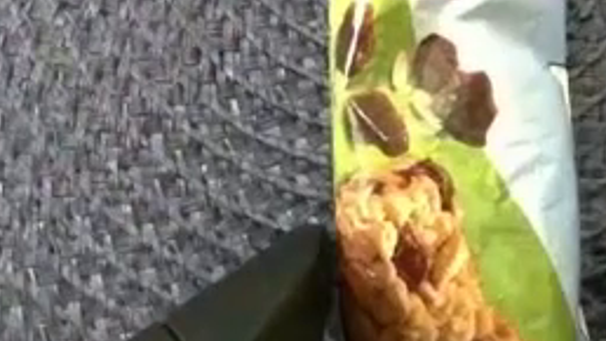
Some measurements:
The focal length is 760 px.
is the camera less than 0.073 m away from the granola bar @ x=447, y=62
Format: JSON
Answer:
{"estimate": false}
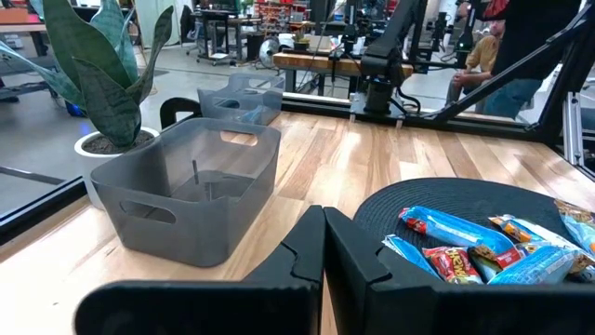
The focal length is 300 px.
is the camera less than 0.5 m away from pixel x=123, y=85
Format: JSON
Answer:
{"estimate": true}
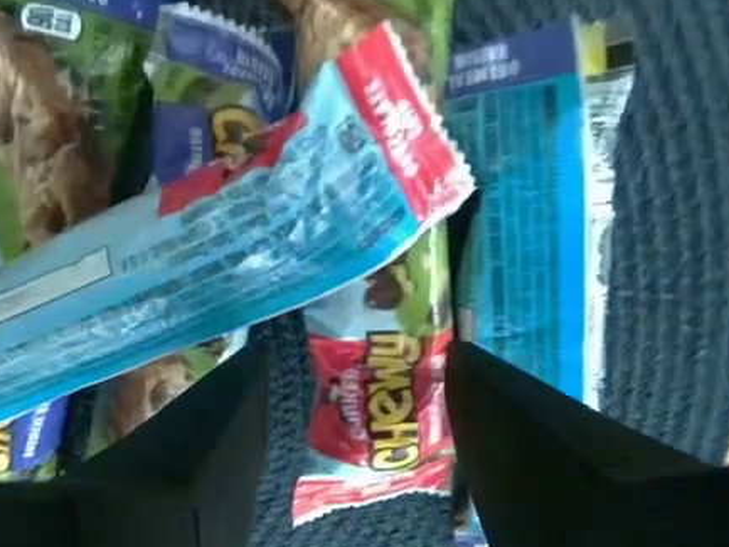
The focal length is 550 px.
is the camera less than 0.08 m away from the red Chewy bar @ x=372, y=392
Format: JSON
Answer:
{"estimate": false}
